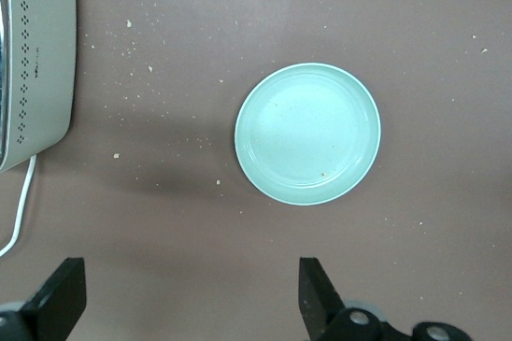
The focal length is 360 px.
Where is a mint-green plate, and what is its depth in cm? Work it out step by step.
Location: (307, 137)
Endpoints: (255, 186), (359, 82)
Apparent span = √((359 − 255)² + (186 − 82)²) = 147 px
Real span ≈ 19.9 cm
Depth = focal length × real span / apparent span = 360 × 19.9 / 147 = 48.7 cm
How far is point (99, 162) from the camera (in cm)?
52.6
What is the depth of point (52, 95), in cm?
42.4
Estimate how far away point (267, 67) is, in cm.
49.9
